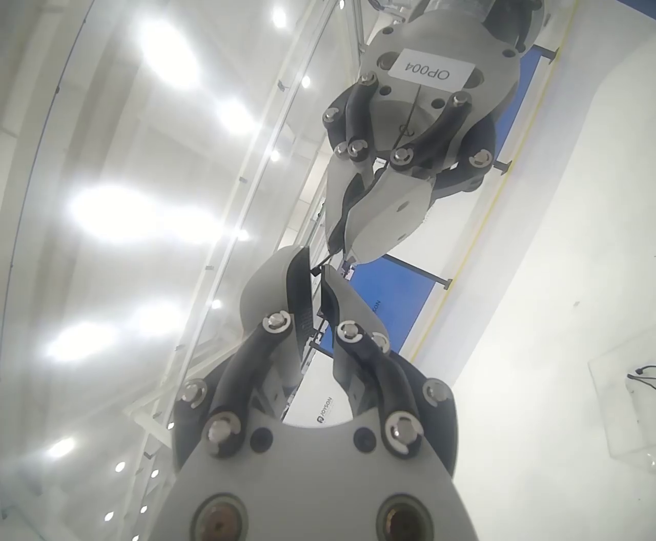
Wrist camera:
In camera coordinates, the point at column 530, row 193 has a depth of 2.058 metres.
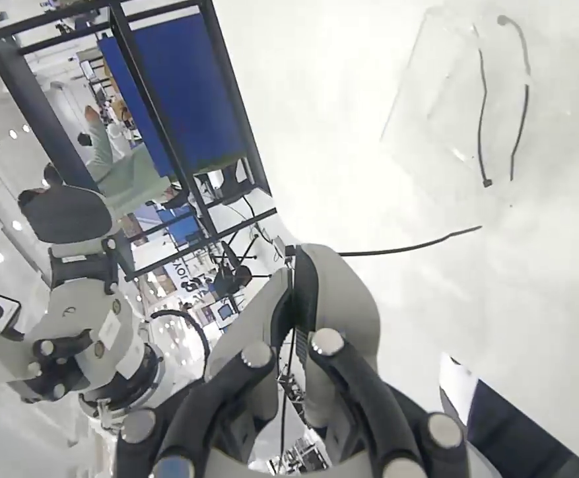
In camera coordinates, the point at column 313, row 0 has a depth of 0.302 metres.
